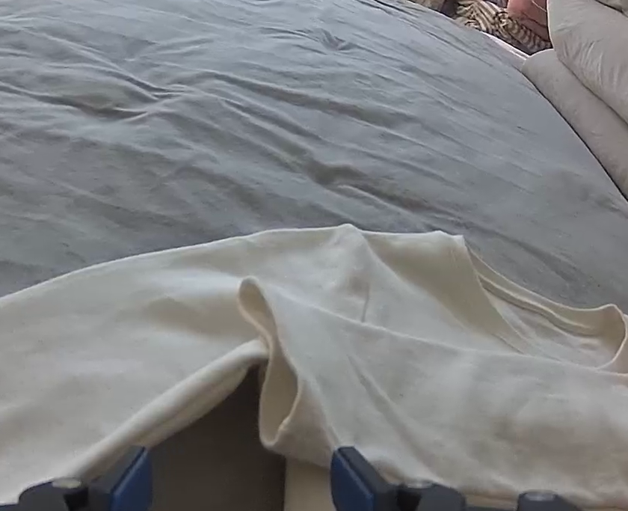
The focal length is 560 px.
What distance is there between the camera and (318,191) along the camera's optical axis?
1.230ft

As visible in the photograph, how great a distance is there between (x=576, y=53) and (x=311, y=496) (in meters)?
0.972

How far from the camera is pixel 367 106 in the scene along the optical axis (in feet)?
1.777

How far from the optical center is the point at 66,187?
0.285 metres

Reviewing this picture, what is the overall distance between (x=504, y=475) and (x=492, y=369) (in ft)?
0.201

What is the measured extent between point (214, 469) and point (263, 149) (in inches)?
10.06

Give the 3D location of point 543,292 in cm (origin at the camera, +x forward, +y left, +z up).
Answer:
(39.1, -17.1, -2.3)

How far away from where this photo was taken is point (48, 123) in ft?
1.080

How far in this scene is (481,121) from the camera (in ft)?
2.232

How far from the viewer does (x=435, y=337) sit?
288 mm

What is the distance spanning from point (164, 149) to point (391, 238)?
0.500 ft

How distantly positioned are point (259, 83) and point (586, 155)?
544mm

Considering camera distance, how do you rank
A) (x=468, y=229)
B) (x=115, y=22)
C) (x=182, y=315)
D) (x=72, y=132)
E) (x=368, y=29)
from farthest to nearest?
(x=368, y=29) → (x=115, y=22) → (x=468, y=229) → (x=72, y=132) → (x=182, y=315)

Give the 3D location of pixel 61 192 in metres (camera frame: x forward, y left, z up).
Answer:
(0.281, 0.135, 0.037)

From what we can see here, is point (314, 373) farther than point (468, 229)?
No

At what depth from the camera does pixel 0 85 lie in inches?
13.82

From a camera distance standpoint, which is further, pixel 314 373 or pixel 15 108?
pixel 15 108

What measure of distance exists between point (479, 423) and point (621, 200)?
570 millimetres

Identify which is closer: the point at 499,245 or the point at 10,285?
the point at 10,285

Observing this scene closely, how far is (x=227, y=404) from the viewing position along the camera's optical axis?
0.699 ft

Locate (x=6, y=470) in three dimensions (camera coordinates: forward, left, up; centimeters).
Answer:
(15.6, 10.2, -7.0)

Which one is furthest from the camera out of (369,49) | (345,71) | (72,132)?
(369,49)

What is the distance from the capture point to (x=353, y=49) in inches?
28.42
